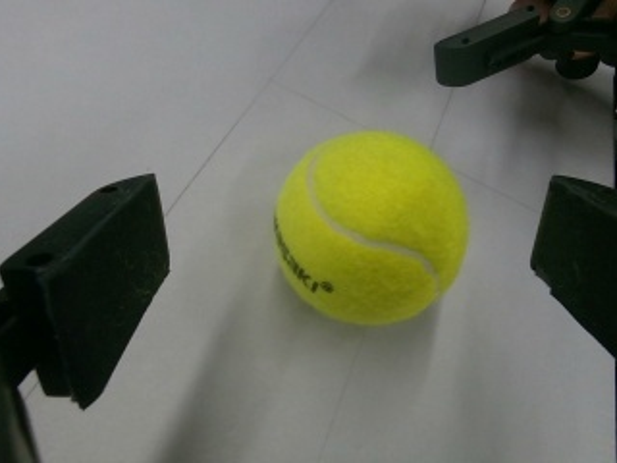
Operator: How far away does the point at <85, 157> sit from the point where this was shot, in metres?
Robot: It's 0.177 m away.
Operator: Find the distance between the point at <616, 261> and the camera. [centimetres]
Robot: It's 7.2 cm away.
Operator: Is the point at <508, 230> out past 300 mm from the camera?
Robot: Nope
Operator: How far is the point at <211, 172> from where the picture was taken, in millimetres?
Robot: 186 mm or so.
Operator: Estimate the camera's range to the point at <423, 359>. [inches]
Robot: It's roughly 6.5 in from the lens.
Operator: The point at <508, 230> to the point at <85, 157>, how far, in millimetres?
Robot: Around 197 mm.
